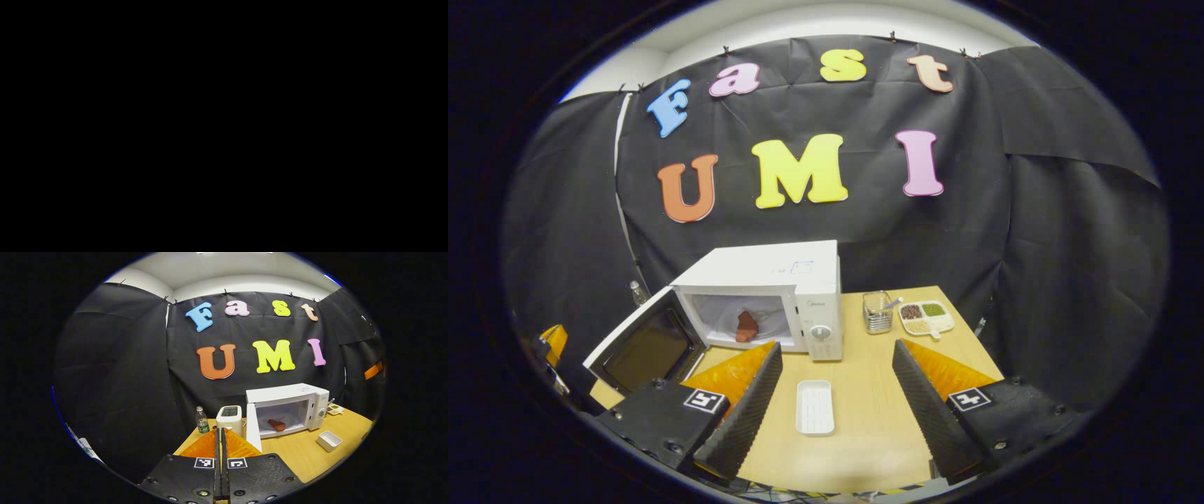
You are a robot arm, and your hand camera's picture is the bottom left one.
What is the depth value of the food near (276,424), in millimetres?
468 mm
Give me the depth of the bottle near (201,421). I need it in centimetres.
46.4 cm
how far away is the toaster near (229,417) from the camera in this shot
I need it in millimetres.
458 mm
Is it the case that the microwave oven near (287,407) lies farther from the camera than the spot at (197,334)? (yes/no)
no
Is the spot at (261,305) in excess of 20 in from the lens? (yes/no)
yes
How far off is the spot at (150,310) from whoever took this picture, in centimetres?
60.6 cm
